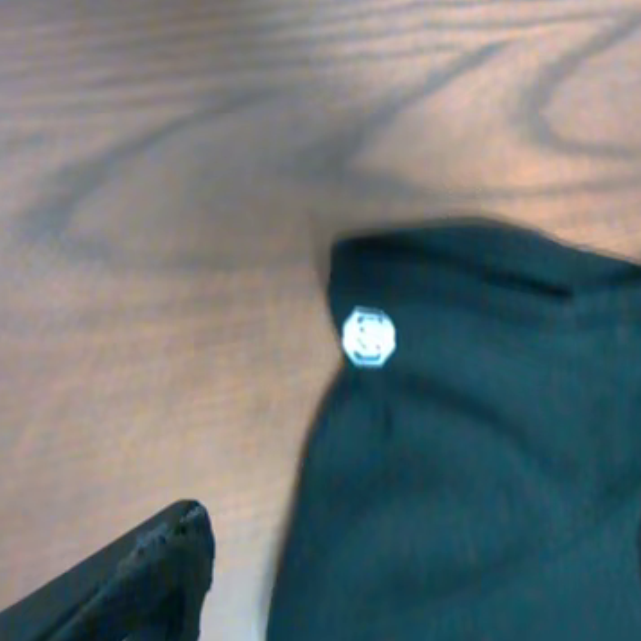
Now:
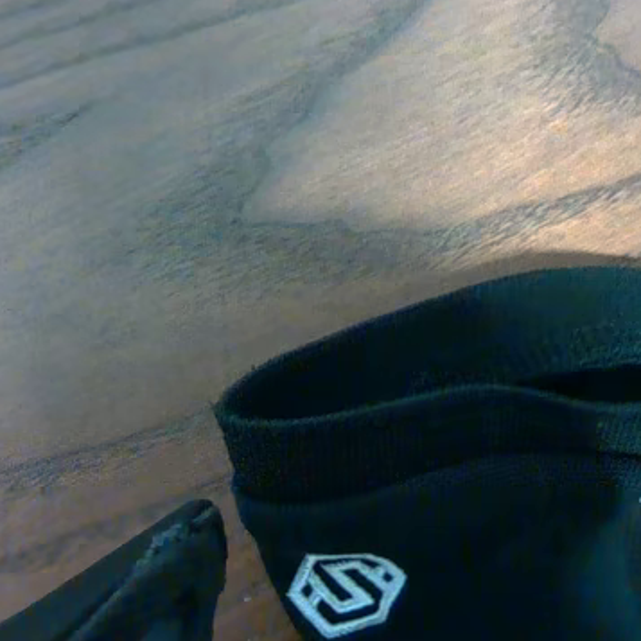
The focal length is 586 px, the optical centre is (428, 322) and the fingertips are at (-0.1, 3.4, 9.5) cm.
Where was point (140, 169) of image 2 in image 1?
[291, 132]
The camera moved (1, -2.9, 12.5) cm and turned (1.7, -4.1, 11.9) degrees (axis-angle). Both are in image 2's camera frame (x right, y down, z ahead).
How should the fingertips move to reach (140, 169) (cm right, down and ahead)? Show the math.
Match in image 1: (291, 132)
Lens distortion: small
With the camera's turn undone = (291, 132) rotated by (-1.7, 4.1, -11.9) degrees = (302, 181)
Shift in x = 302 - 140 = 162 px
Pixels from centre = 302 - 428 = -126 px
Depth = (focal length * move right - pixels from centre * move ahead) / shift = (586 * 1 - (-126) * 12.5) / 162 = (586 - (-1575)) / 162 = 2161 / 162 = 13.3 cm
Right of the camera = (x - centre x) * depth / focal length = (140 - 428) * 13.3 / 586 = -6.5 cm
Down from the camera = (y - centre y) * depth / focal length = (169 - 322) * 13.3 / 586 = -3.5 cm
Offset = (right, down, depth) - fingertips = (-6.5, -3.5, 13.3) - (-0.1, 3.4, 9.5) = (-6.4, -6.9, 3.8) cm
Between the fingers? no
